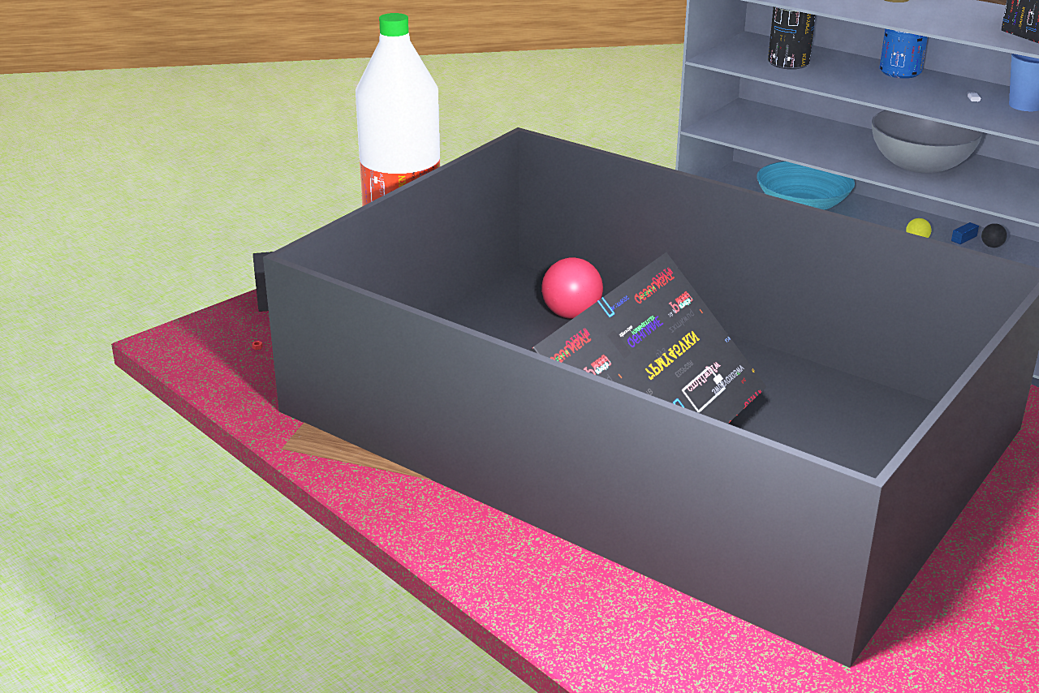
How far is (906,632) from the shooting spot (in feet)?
3.473

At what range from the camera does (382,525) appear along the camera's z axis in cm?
117.2

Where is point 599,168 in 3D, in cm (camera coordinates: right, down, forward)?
(8.7, -19.3, 146.5)

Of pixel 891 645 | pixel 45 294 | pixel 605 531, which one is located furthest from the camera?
pixel 45 294

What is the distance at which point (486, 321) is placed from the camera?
147.5 centimetres

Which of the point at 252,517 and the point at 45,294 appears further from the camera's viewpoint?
the point at 45,294

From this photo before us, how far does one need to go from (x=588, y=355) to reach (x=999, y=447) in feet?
1.321

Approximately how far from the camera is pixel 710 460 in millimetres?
1020

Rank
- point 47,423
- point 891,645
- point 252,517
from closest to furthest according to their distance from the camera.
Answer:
point 891,645
point 252,517
point 47,423

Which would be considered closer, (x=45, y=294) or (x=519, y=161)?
(x=519, y=161)

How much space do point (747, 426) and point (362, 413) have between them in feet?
1.210

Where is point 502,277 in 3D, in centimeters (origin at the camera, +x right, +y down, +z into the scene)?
(-2.0, -8.0, 156.5)

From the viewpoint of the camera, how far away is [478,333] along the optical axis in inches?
44.10

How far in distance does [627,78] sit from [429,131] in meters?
2.605

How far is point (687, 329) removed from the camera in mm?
1249

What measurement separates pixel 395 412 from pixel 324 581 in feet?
2.868

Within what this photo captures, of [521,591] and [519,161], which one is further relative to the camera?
[519,161]

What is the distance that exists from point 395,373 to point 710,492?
1.036 feet

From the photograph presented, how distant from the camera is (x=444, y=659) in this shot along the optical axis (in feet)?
6.174

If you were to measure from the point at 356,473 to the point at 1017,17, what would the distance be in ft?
4.698

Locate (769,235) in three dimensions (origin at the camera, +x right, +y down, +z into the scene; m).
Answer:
(0.255, -0.113, 1.372)

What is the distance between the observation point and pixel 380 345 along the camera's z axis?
1192 millimetres

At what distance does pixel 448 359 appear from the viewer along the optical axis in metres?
1.147
